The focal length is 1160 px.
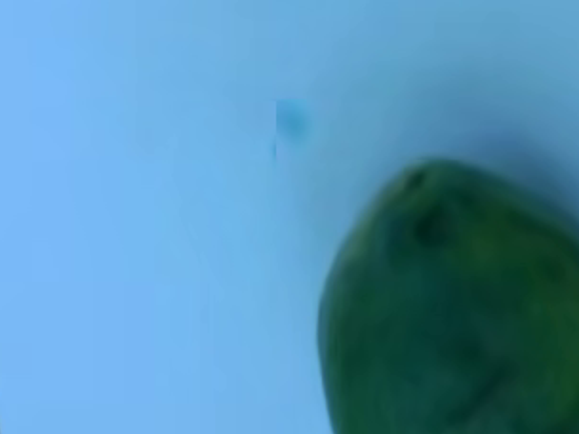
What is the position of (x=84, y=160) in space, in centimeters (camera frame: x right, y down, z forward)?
(-4.4, -1.2, 25.5)

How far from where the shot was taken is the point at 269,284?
261 mm

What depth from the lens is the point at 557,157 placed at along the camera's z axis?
0.814 feet

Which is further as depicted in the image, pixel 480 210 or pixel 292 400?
pixel 292 400

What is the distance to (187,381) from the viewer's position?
0.270 metres

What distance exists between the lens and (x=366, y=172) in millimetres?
252

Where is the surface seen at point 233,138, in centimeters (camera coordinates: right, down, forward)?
(-1.2, -1.7, 25.1)

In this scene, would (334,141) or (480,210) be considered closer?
(480,210)

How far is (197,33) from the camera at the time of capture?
24.4 cm

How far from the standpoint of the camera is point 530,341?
0.197 meters

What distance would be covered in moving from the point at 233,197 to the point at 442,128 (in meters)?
0.048

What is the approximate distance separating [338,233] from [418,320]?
59mm

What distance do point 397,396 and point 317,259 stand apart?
0.204 ft

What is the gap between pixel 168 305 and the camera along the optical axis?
0.264 meters

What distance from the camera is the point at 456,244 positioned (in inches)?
7.96

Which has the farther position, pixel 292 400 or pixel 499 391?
pixel 292 400

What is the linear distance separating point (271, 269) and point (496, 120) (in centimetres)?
6.0

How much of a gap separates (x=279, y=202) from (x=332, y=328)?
0.049 m

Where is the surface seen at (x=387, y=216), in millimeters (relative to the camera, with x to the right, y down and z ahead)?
(18, 0, 213)

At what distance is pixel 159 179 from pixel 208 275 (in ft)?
0.079

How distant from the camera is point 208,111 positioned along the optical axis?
24.9 cm
